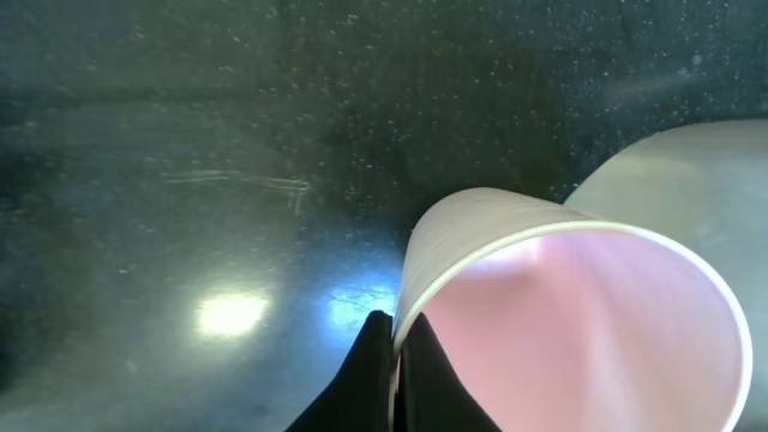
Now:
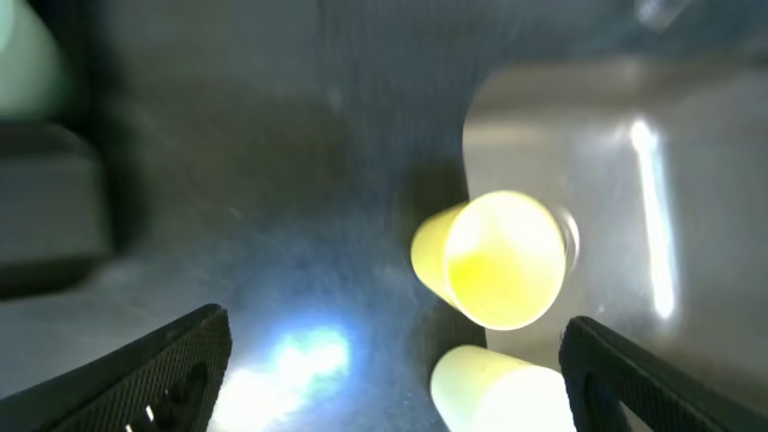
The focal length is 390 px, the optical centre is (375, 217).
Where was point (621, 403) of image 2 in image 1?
on the gripper
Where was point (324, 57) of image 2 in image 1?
[287, 102]
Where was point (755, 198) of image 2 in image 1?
out of view
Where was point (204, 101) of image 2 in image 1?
[75, 185]
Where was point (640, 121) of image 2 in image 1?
out of view
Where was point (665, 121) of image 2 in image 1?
out of view
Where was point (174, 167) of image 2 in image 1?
[32, 290]
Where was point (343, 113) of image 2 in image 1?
[315, 206]
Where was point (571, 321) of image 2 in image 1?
on the gripper
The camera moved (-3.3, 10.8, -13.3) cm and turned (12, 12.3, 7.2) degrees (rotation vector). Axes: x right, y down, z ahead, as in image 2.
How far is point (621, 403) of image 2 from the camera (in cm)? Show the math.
In image 1: it moves with the camera, so can't triangulate
Depth ≈ 6.7 cm
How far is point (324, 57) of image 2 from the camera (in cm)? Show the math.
In image 1: (287, 102)
Lens distortion: small
With the camera's turn undone = (287, 102) rotated by (-12, -12.3, -7.2) degrees = (189, 199)
Shift in y = 199 − 57 = 142 px
Pixels from centre = 199 − 217 = -18 px
Depth = (focal length × move down − pixels from centre × move ahead) / shift = (390 × 10.8 − (-18) × (-13.3)) / 142 = (4212 − 239.4) / 142 = 3972.6 / 142 = 28.0 cm
